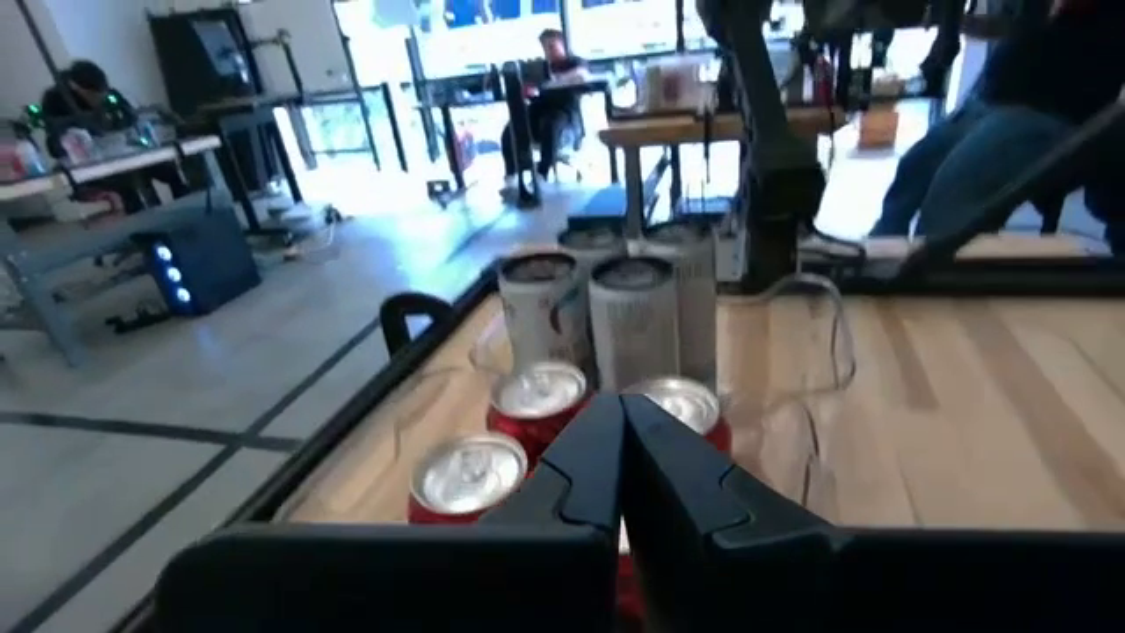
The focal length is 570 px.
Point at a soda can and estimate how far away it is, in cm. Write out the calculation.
Pixel: (630, 280)
Edge pixels: (592, 324), (676, 321)
Size in pixels = sqrt((676 - 592)**2 + (324 - 321)**2) = 84 px
True size ~ 5.7 cm
Depth = focal length * true size / size in pixels = 570 * 5.7 / 84 = 38.7 cm
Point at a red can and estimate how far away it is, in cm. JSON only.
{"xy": [540, 394], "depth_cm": 31.7}
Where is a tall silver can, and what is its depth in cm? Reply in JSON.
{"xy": [681, 238], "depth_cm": 43.0}
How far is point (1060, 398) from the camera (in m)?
0.45
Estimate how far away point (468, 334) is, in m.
0.67
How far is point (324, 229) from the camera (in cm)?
428.3
